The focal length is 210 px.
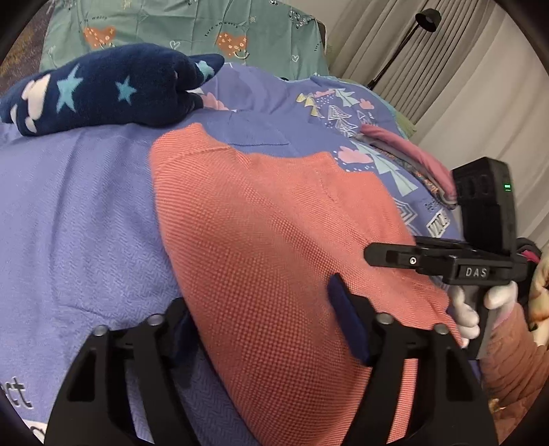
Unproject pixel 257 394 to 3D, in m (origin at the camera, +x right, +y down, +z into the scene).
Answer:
(-0.006, 0.066, 0.062)

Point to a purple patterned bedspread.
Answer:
(79, 219)

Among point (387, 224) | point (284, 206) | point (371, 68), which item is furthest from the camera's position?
point (371, 68)

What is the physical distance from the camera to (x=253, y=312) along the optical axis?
0.257ft

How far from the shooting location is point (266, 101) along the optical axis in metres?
0.51

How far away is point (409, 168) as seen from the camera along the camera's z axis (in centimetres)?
37.2

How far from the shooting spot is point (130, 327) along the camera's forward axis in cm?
7.6

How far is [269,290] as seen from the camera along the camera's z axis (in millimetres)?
85

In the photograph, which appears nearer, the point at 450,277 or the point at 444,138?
the point at 450,277

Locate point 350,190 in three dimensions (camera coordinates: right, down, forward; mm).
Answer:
(73, -31, 189)

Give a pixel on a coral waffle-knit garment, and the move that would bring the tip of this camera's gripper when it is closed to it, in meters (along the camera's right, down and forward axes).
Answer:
(274, 247), offset (0.001, -0.023, -0.029)

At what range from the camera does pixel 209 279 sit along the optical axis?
0.275 feet

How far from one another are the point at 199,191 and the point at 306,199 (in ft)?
0.27

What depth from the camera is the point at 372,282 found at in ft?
0.42

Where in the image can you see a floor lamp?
[425,17]

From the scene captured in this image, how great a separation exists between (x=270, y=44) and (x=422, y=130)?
0.88 meters

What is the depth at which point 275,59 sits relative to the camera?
0.78 m

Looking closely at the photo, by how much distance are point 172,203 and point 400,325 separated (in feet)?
0.39

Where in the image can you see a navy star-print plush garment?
(102, 92)

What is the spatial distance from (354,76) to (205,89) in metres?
1.15

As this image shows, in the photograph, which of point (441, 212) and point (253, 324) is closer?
point (253, 324)
